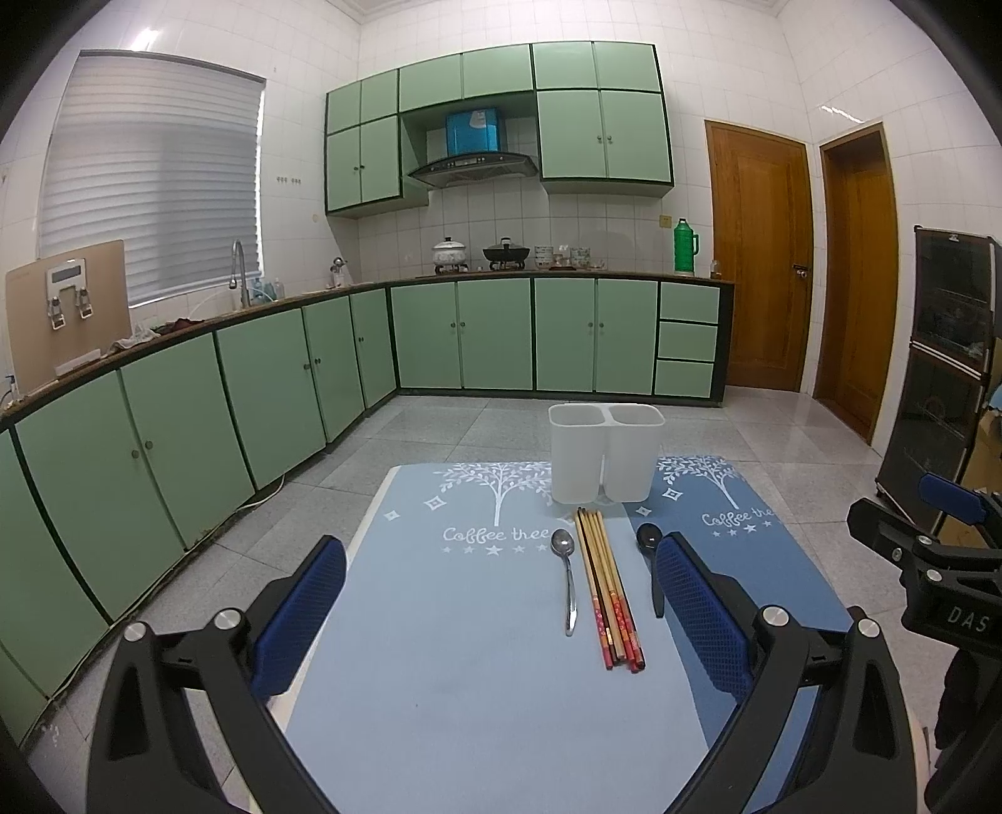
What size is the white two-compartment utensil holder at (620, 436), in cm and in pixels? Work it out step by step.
Real size ≈ 14.4 cm
Edge pixels: (551, 454), (659, 451)
Size in the image = √((659 - 551)² + (454 - 451)²) = 108 px
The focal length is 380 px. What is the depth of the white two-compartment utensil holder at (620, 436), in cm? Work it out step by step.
Distance from the camera = focal length × real size / size in the image = 380 × 14.4 / 108 = 50.7 cm
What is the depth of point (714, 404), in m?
2.141
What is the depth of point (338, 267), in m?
2.387
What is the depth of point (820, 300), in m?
2.036
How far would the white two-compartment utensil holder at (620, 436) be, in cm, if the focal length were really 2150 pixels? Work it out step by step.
Distance from the camera = focal length × real size / size in the image = 2150 × 14.4 / 108 = 286.7 cm
